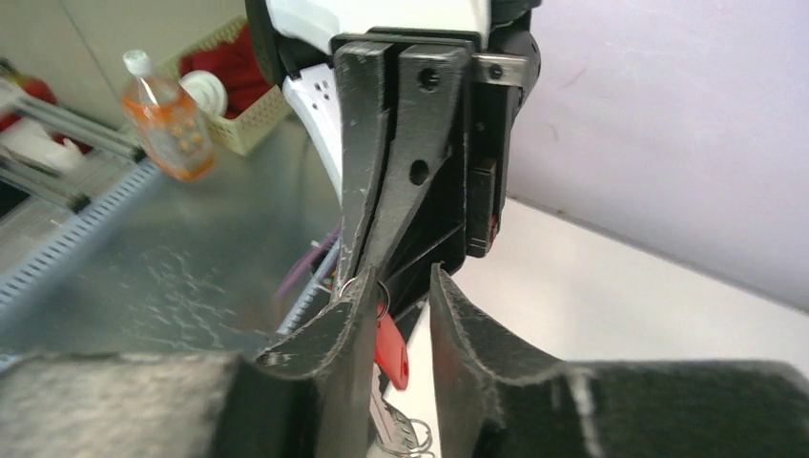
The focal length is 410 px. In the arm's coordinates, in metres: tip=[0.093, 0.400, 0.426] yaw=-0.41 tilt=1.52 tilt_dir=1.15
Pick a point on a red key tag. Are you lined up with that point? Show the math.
Red key tag: pixel (391, 347)
Spot straight below the gripper: (397, 305)
Offset right in the picture ≈ -0.001 m
Offset up in the picture ≈ -0.012 m
Picture right, in the arm's axes = (cos(yaw), sin(yaw)) = (cos(-0.41), sin(-0.41)) = (0.917, -0.399)
Picture up, in the arm's axes = (-sin(yaw), cos(yaw)) = (0.399, 0.917)
Move = offset right × picture right + offset up × picture up = -0.001 × (0.917, -0.399) + (-0.012) × (0.399, 0.917) = (-0.006, -0.011) m
New position = tip + move = (0.093, 0.400) + (-0.006, -0.011) = (0.087, 0.389) m
Distance to move = √((-0.006)² + (-0.011)²) = 0.013 m
Lined up (within 0.02 m)? 0.013 < 0.02, so yes
